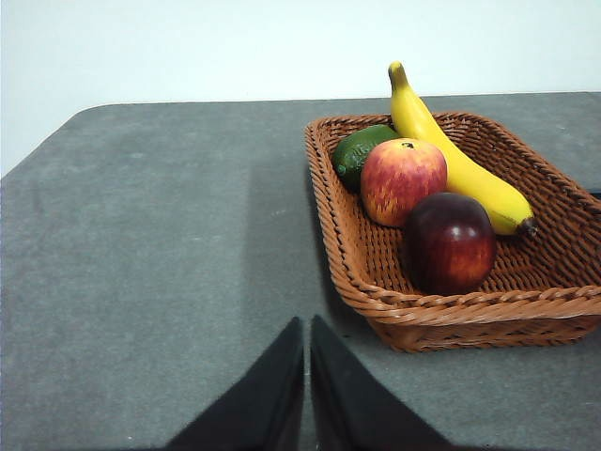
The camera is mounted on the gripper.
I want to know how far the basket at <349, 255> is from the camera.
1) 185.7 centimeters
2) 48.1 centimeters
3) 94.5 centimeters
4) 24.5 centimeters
4
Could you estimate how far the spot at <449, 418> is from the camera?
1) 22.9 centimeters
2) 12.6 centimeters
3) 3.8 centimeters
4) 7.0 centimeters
1
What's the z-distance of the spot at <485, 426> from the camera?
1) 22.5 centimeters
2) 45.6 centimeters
1
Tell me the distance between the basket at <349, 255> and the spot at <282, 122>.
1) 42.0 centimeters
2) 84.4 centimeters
1
